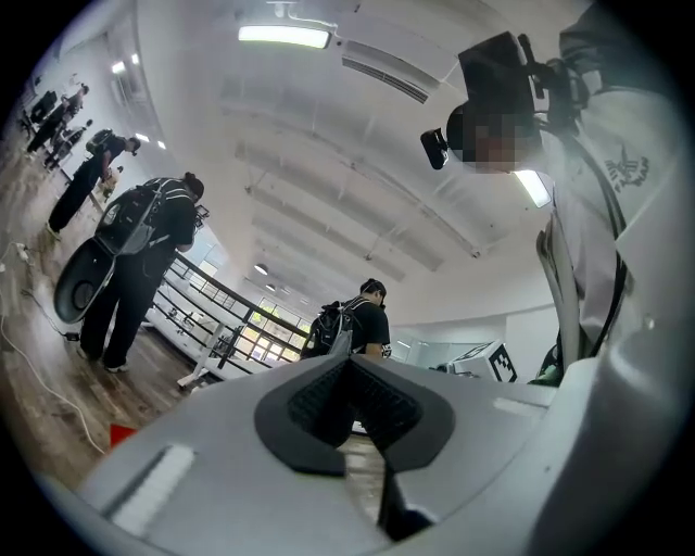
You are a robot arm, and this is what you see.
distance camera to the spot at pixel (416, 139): 1.64 metres.
